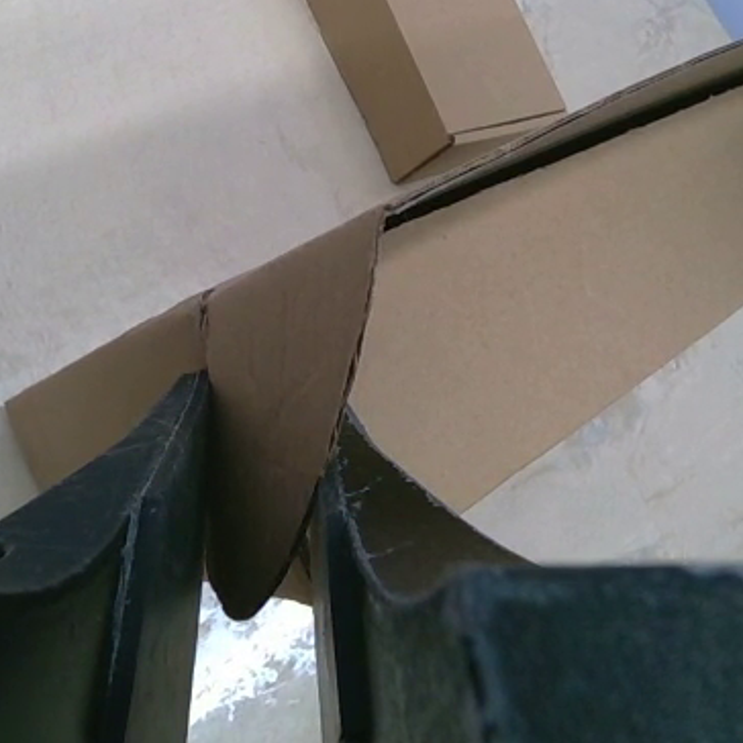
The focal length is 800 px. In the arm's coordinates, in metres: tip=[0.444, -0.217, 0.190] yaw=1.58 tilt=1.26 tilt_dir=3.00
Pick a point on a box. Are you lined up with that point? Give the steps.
Box: at (427, 37)
Where the gripper would land if it went straight down: (68, 492)
Error right in the picture ≈ 0.140 m
Error up in the picture ≈ 0.220 m
Picture right, in the arm's axes = (cos(yaw), sin(yaw)) = (cos(1.58), sin(1.58)) = (-0.009, 1.000)
Picture up, in the arm's axes = (-sin(yaw), cos(yaw)) = (-1.000, -0.009)
Move = error right * picture right + error up * picture up = 0.140 * (-0.009, 1.000) + 0.220 * (-1.000, -0.009) = (-0.221, 0.138) m
Goal = tip + move = (0.444, -0.217) + (-0.221, 0.138) = (0.223, -0.079) m
Length of the move = sqrt((-0.221)^2 + 0.138^2) = 0.261 m
Lined up (within 0.02 m)? 0.261 >= 0.02, so no
